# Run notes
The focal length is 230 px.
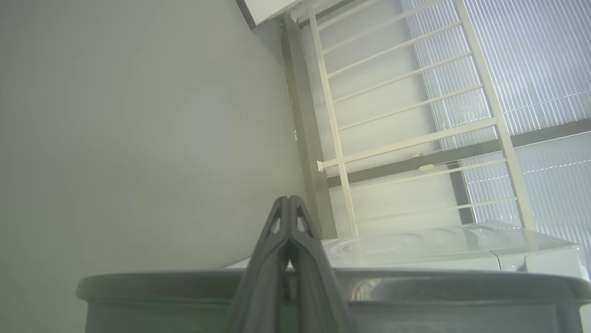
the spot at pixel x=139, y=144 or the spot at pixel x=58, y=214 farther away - The spot at pixel x=139, y=144.
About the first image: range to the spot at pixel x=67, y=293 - 35.8 centimeters.
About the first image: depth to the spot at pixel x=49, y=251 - 34.8 centimeters.
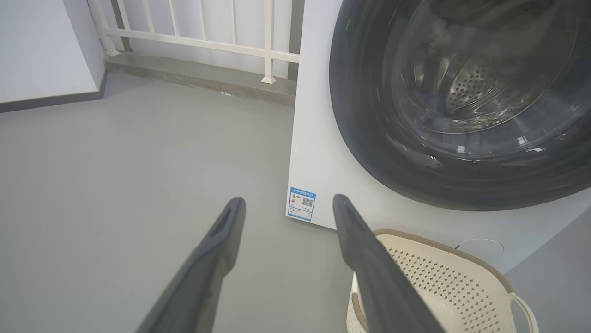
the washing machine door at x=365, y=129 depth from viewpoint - 37.9 centimeters.
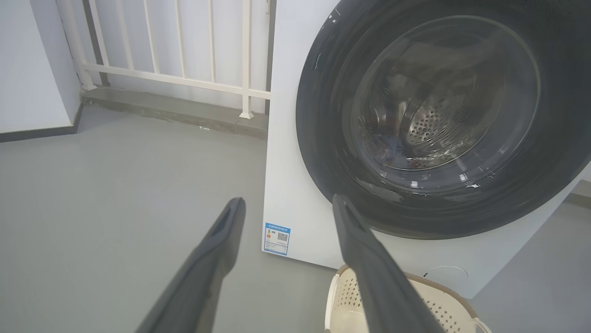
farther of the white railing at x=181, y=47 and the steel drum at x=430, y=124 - The white railing.
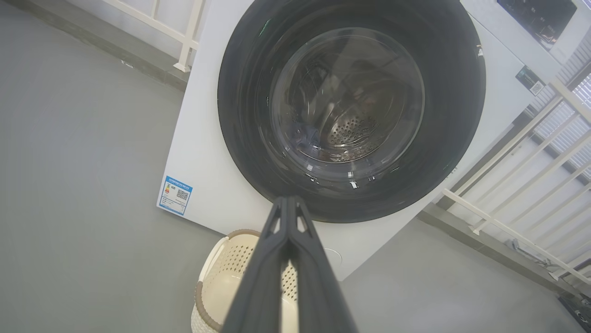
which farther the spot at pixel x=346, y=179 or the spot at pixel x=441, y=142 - The spot at pixel x=346, y=179.
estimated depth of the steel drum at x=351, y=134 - 46.7 centimeters.
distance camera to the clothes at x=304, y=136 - 47.4 centimeters.
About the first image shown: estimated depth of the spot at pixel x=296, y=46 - 135.7 centimeters.
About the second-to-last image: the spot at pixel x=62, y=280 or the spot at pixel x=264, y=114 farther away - The spot at pixel x=264, y=114.
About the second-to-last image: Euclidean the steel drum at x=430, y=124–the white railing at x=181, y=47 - 110.5 centimeters.
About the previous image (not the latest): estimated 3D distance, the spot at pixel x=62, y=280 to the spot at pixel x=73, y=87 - 105.0 centimeters.
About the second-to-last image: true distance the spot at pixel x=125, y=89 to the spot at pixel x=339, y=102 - 140.6 centimeters.
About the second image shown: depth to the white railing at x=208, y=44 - 106.5 centimeters.
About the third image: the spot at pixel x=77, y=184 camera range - 66.9 centimeters.
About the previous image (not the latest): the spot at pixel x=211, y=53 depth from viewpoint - 102.0 centimeters.
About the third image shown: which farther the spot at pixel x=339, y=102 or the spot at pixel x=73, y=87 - The spot at pixel x=73, y=87.
